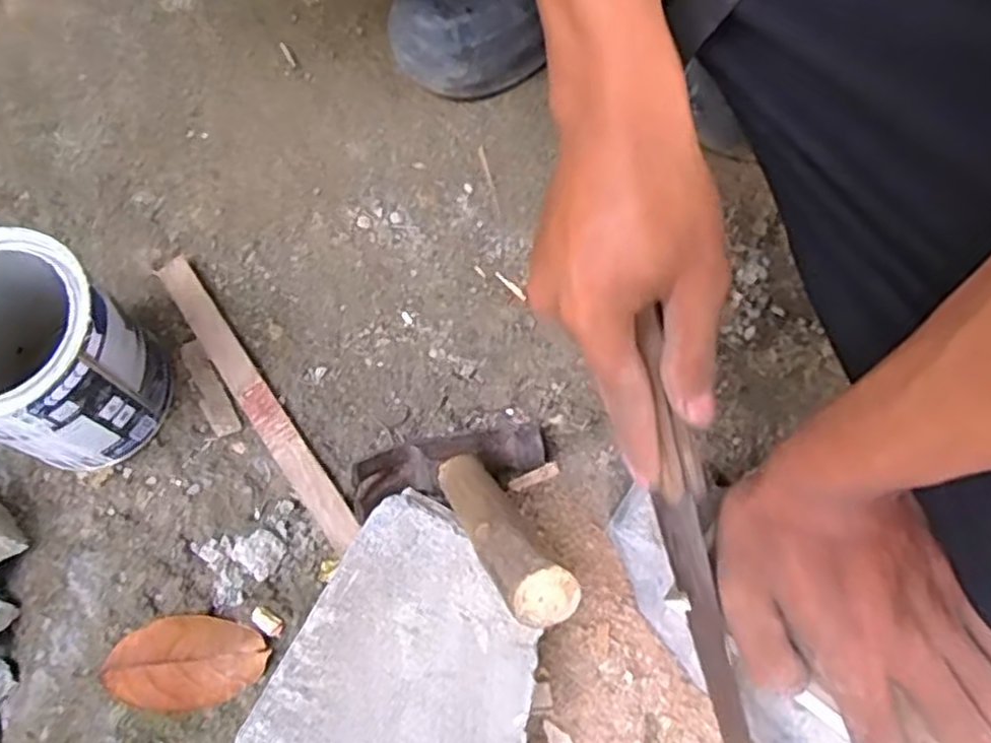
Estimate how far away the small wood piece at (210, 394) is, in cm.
50.9
